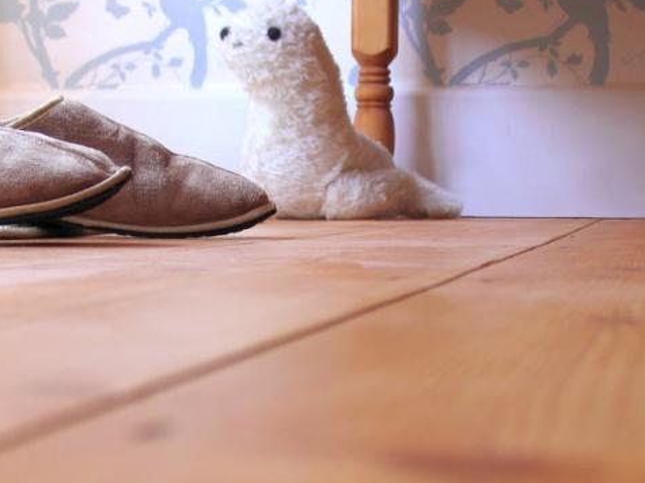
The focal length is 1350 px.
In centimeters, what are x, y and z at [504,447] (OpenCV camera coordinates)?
(3, 3, 22)

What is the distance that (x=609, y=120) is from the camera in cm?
192

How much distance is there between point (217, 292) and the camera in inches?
20.4

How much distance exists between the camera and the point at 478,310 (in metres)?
0.47

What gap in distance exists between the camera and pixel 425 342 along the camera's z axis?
369 millimetres

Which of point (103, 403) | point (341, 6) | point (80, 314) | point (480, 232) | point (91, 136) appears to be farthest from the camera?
point (341, 6)

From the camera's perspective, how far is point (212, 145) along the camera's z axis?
203cm

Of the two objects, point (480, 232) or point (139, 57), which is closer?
point (480, 232)

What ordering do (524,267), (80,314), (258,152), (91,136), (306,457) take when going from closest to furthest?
(306,457), (80,314), (524,267), (91,136), (258,152)

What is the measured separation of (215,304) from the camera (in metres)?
0.47

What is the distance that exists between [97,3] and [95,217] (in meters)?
1.26

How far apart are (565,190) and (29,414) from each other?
67.9 inches

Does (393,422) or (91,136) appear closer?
(393,422)

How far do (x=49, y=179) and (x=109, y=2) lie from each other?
1.35 metres

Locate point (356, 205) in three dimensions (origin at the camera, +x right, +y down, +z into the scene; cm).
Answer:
(4, -4, 160)

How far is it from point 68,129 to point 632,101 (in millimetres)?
1142

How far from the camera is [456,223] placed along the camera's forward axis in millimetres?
1500

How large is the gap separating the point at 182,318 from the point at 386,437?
200 mm

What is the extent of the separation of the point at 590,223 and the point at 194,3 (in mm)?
801

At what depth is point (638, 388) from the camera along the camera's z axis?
0.30 metres

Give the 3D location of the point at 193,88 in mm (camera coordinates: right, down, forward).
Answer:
(-196, -231, 2057)

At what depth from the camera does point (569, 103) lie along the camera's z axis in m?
1.92

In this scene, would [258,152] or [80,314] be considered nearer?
[80,314]
